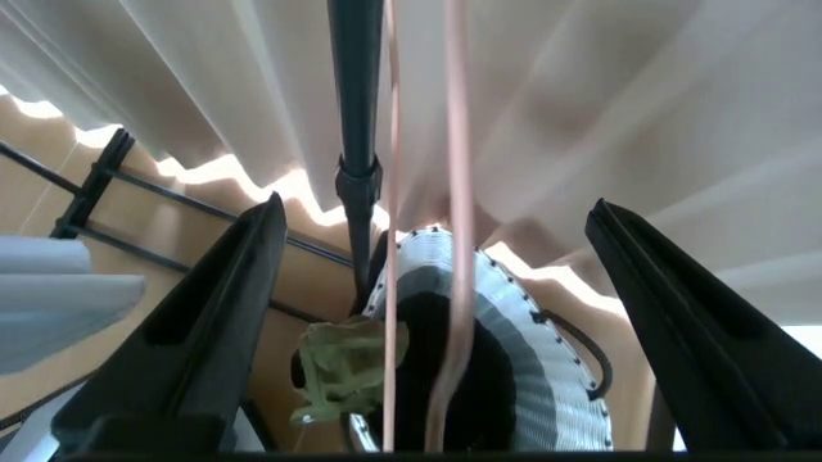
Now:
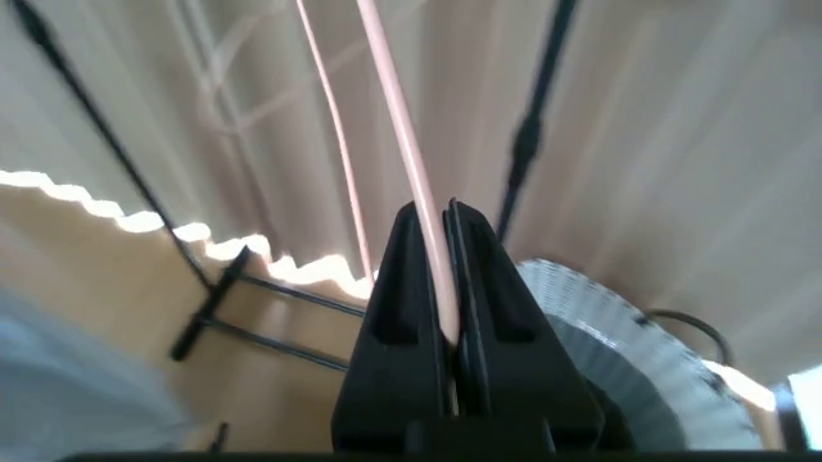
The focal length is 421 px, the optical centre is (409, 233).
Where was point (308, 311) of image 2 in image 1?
[204, 221]
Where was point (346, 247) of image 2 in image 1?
[245, 147]
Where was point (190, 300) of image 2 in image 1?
[56, 204]
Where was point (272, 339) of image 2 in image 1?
[159, 255]
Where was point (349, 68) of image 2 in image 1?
out of view
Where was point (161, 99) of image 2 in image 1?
out of view
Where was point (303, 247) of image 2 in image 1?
[189, 145]
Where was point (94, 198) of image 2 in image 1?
out of view
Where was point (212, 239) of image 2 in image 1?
[75, 124]
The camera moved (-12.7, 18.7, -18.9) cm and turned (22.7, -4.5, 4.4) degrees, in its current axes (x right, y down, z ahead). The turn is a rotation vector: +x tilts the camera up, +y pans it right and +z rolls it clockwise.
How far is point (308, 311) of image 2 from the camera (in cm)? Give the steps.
Match in image 1: (204, 221)
Lens distortion: small
Without the rotation = (204, 221) rotated by (-22.7, 4.5, -4.4) degrees = (236, 408)
Parallax in y = 408 - 311 = 97 px
Pixels from centre = 408 - 233 = 175 px
Depth = (focal length · move down - pixels from centre · move ahead) / parallax = (421 · 18.7 - 175 · (-18.9)) / 97 = (7872.7 - (-3307.5)) / 97 = 11180.2 / 97 = 115.3 cm
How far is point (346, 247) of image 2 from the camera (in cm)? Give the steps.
Match in image 1: (245, 147)
Lens distortion: small
Without the rotation = (245, 147) rotated by (-22.7, 4.5, -4.4) degrees = (282, 327)
Parallax in y = 327 - 247 = 80 px
Pixels from centre = 327 - 233 = 94 px
Depth = (focal length · move down - pixels from centre · move ahead) / parallax = (421 · 18.7 - 94 · (-18.9)) / 80 = (7872.7 - (-1776.6)) / 80 = 9649.3 / 80 = 120.6 cm
